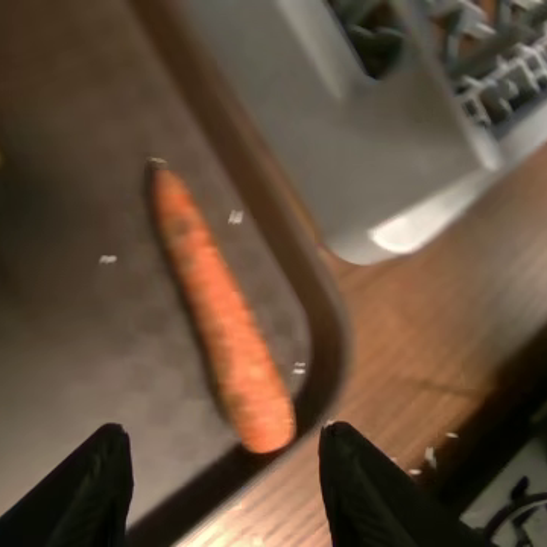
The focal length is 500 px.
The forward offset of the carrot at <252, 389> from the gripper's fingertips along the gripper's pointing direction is 8.9 cm.
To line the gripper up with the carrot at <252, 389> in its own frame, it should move 1.4 cm right and 5.8 cm down.
